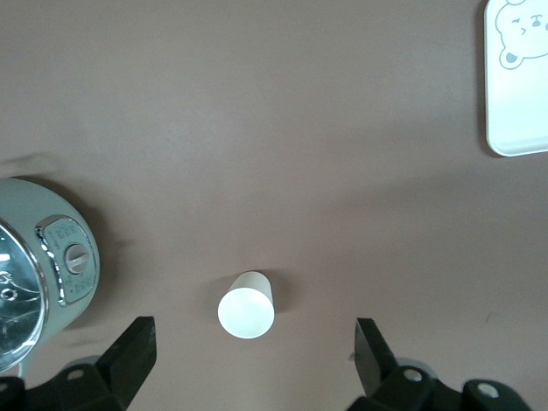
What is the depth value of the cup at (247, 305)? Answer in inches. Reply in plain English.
Looking through the camera, the cup at (247, 305) is about 17.9 in away.
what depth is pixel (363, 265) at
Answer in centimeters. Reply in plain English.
From where the picture was taken, pixel (363, 265) is about 52.5 cm away.
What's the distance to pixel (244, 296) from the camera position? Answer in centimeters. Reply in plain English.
Seen from the camera, pixel (244, 296) lies at a depth of 45.1 cm.
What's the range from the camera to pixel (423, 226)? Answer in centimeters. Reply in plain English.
Pixel (423, 226) appears at a camera distance of 50.8 cm.
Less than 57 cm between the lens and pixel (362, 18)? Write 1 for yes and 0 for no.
1
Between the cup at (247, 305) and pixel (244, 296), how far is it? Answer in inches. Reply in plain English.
Pixel (244, 296) and the cup at (247, 305) sit about 0.6 in from each other.
